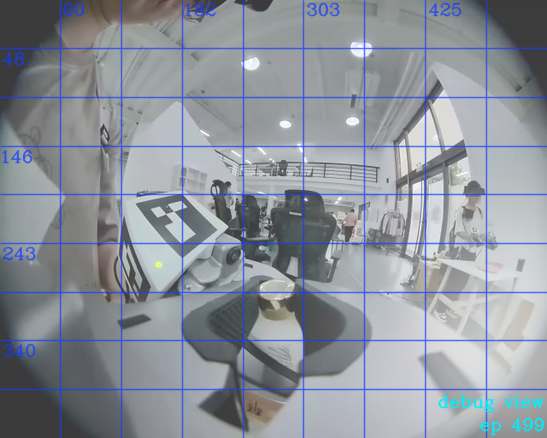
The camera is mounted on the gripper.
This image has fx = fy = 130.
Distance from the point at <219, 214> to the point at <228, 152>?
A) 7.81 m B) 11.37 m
A) 7.81 m

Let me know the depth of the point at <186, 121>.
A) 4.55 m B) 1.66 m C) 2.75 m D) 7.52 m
C) 2.75 m

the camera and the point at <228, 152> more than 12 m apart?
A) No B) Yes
A) No

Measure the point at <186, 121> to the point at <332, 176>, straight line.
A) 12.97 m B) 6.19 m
B) 6.19 m

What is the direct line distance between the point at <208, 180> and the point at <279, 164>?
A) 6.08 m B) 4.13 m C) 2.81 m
B) 4.13 m

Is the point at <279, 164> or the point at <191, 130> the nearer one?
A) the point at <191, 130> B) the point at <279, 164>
A) the point at <191, 130>

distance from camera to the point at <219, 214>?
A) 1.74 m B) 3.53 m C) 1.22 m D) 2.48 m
C) 1.22 m

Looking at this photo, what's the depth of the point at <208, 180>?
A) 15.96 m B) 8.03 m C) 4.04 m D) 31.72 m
C) 4.04 m

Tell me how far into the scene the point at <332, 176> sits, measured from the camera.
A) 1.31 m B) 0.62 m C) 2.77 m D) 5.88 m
D) 5.88 m

